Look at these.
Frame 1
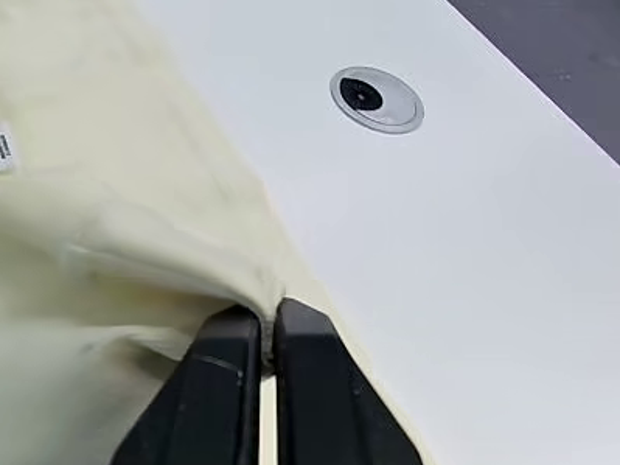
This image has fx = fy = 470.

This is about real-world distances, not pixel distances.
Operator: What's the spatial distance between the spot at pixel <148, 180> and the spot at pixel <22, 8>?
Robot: About 5.2in, straight-line.
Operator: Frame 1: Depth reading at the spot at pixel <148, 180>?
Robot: Looks like 7.8in.
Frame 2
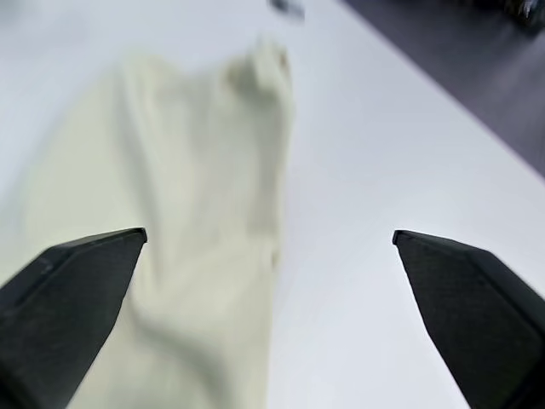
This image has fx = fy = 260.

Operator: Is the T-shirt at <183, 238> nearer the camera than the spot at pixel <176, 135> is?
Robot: Yes.
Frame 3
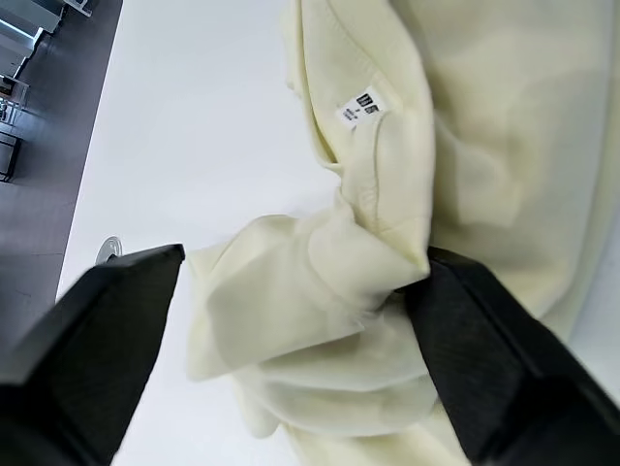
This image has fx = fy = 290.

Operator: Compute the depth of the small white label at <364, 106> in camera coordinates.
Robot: Looks like 4.1in.
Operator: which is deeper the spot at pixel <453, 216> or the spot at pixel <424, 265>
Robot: Probably the spot at pixel <453, 216>.
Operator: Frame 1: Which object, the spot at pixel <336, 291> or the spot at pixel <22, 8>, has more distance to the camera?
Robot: Probably the spot at pixel <22, 8>.
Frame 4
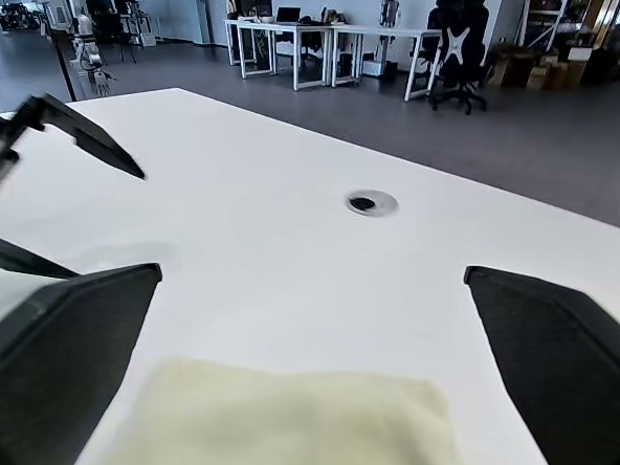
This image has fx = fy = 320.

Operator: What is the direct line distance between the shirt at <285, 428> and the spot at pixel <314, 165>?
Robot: approx 13.5in
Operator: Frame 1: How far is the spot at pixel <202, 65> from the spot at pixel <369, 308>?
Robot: roughly 6.5in
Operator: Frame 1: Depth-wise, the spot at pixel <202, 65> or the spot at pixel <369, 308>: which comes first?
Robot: Closer: the spot at pixel <369, 308>
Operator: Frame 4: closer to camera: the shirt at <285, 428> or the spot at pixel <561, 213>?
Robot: Looks like the shirt at <285, 428>.
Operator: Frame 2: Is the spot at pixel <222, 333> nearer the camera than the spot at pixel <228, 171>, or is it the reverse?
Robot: That would be the spot at pixel <222, 333>.
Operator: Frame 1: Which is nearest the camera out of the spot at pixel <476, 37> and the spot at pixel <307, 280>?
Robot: I'd say the spot at pixel <307, 280>.
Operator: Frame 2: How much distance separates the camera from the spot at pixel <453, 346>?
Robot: Roughly 2.7in from the viewpoint.
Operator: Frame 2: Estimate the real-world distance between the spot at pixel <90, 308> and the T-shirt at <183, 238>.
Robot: Roughly 4.7in.
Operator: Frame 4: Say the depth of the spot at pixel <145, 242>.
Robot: 11.3in from the camera.
